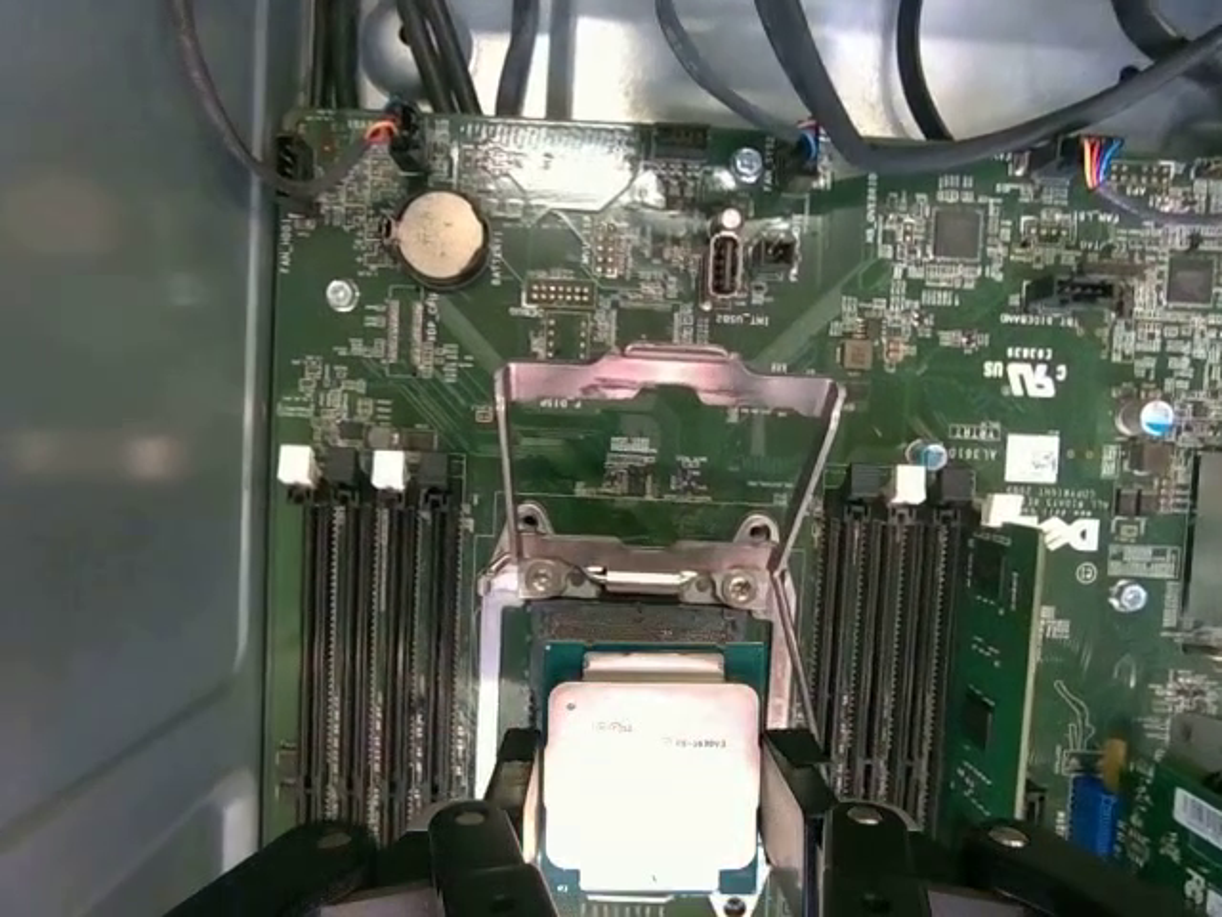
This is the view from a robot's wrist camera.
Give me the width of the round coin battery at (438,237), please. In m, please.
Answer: 0.022 meters.
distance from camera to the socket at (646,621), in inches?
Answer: 6.4 inches.
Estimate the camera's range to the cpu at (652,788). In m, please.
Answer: 0.151 meters.
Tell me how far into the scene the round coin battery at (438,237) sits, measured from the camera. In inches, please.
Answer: 6.9 inches.
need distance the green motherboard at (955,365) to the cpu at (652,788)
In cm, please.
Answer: 12.2 centimeters.
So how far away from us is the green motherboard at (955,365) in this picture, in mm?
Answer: 185 millimeters.
